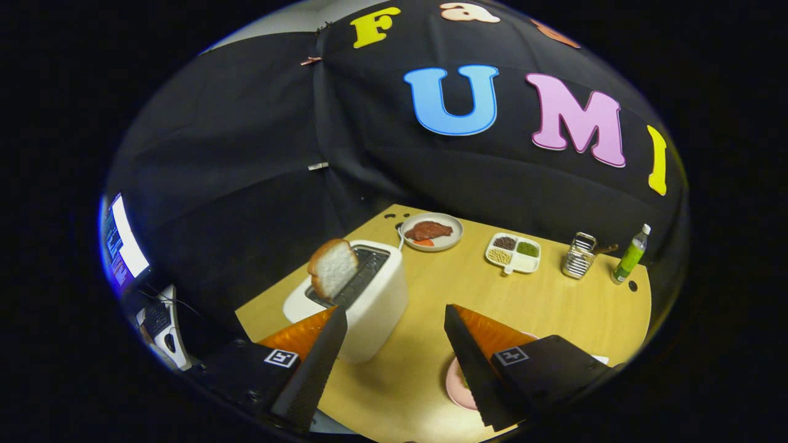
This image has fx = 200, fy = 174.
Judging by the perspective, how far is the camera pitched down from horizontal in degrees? 28
